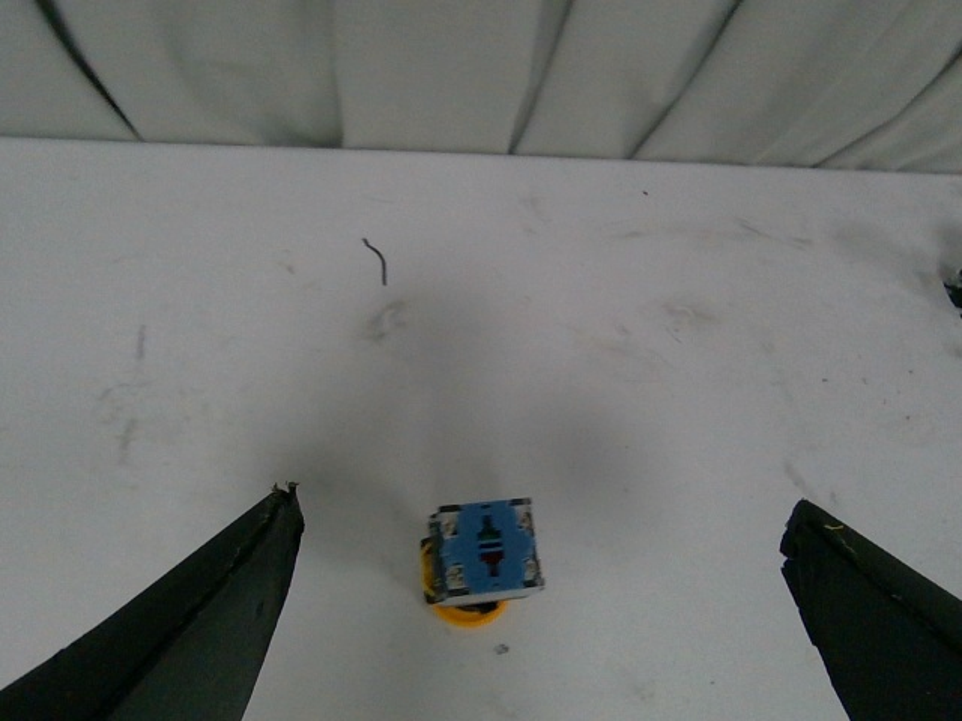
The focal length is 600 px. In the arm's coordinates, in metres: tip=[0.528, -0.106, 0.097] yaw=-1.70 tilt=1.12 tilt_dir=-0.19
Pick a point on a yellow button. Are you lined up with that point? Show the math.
Yellow button: pixel (486, 555)
Where the gripper would land if it went straight down: (443, 655)
Gap right in the image ≈ 0.007 m
Gap up in the image ≈ 0.019 m
Image right, in the arm's axes = (cos(yaw), sin(yaw)) = (cos(-1.70), sin(-1.70)) = (-0.129, -0.992)
Image up, in the arm's axes = (-sin(yaw), cos(yaw)) = (0.992, -0.129)
Move = gap right × image right + gap up × image up = 0.007 × (-0.129, -0.992) + 0.019 × (0.992, -0.129) = (0.018, -0.009) m
New position = tip + move = (0.528, -0.106) + (0.018, -0.009) = (0.546, -0.115) m
Distance to move = √(0.018² + (-0.009)²) = 0.02012 m
Lined up (within 0.02 m)? 0.02012 ≥ 0.02, so no
